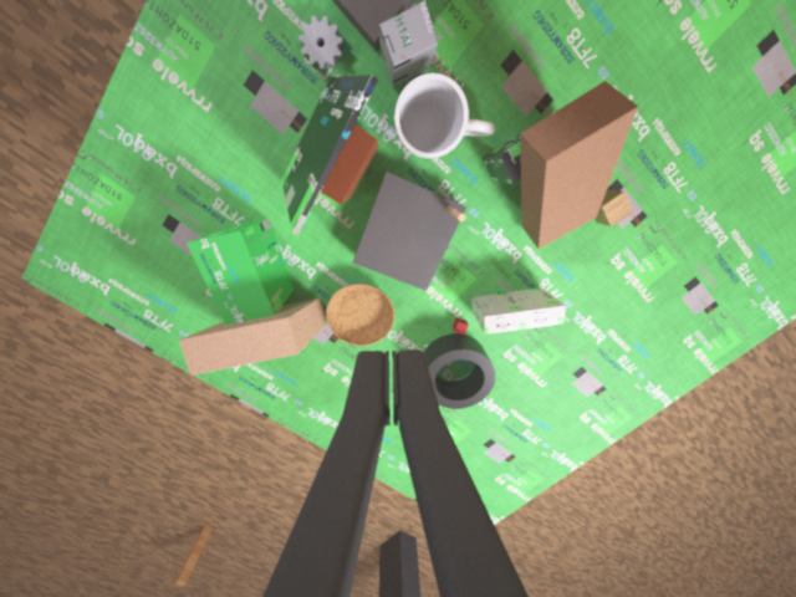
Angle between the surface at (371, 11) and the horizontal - 0 deg
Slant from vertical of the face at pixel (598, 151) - 47 deg
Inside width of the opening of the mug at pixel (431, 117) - 6.4 cm
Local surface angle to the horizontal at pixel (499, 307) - 89 deg
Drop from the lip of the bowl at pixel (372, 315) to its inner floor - 2.2 cm
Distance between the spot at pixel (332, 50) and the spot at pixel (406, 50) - 10.0 cm
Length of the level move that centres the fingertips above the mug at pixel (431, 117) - 11.0 cm
